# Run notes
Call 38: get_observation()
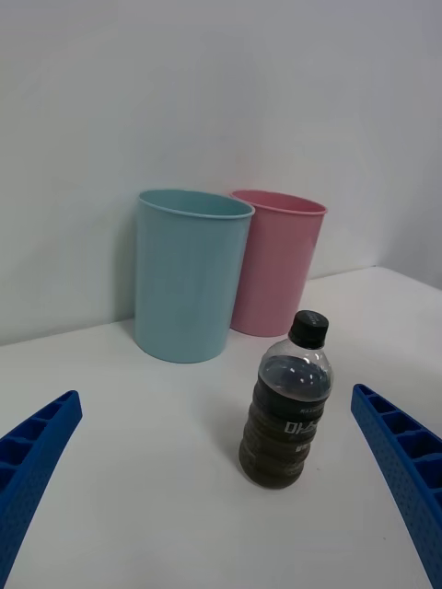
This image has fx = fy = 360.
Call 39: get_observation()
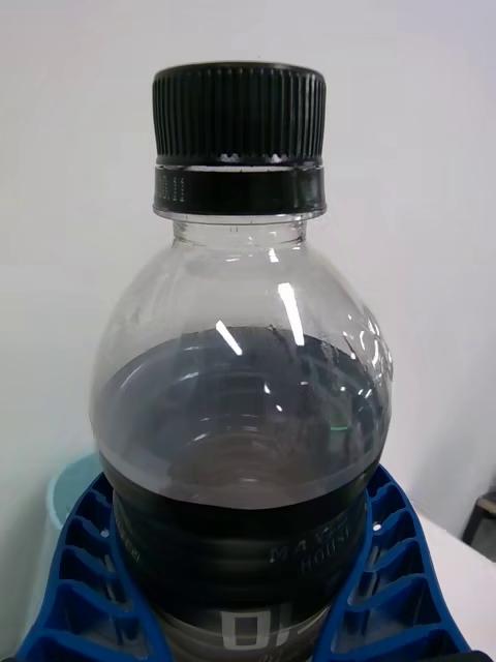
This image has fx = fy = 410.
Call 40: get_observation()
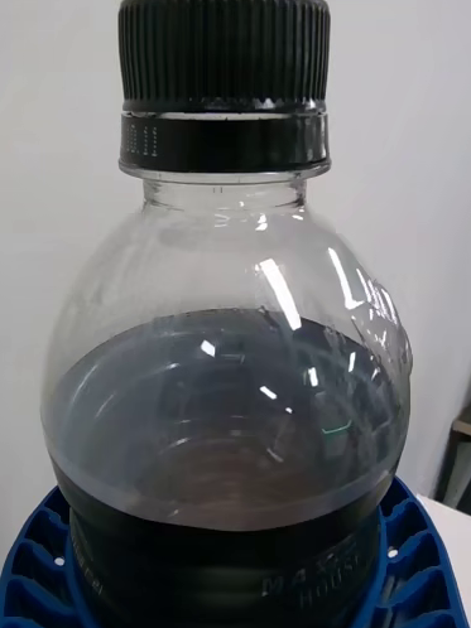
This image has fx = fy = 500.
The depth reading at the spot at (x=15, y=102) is 20.9 centimeters.
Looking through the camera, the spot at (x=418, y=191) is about 62.1 centimeters away.
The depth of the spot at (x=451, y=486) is 150.9 centimeters.
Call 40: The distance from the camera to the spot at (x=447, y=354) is 103.3 centimeters.
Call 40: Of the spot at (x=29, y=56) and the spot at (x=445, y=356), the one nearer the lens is the spot at (x=29, y=56).
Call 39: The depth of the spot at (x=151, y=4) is 27.6 centimeters.
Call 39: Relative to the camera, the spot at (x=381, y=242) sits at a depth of 54.1 centimeters.
